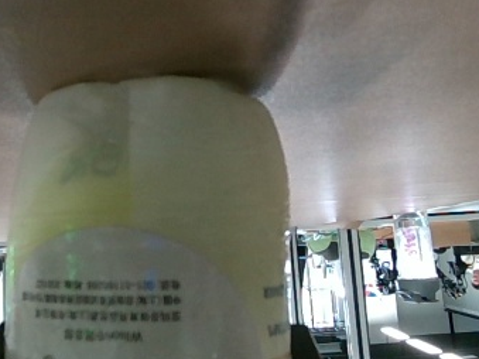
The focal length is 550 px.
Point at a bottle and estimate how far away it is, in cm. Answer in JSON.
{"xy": [147, 339], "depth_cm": 10.3}
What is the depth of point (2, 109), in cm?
15.4
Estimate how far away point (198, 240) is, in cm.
10.8
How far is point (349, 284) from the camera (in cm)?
131.7
